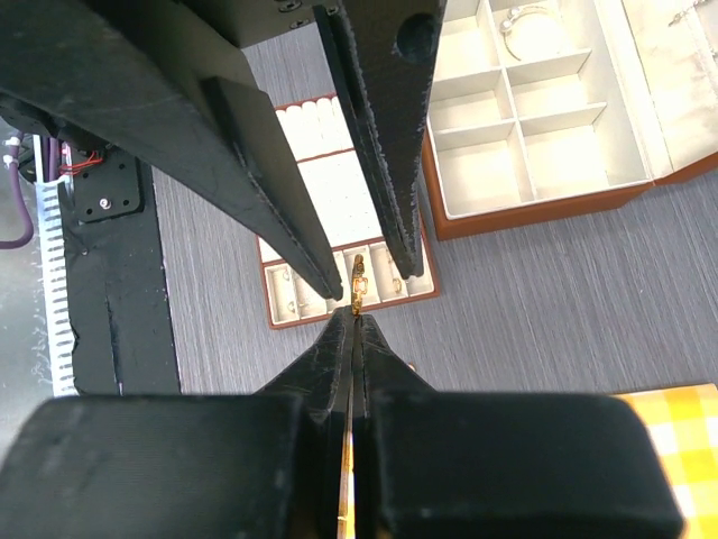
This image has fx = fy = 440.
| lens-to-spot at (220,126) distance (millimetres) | 82 |
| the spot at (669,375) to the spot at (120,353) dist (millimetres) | 505 |
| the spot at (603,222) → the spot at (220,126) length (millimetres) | 409 |
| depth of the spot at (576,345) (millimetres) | 390 |
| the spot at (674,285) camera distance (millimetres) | 390 |
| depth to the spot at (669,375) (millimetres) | 378 |
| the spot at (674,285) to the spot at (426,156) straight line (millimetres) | 251 |
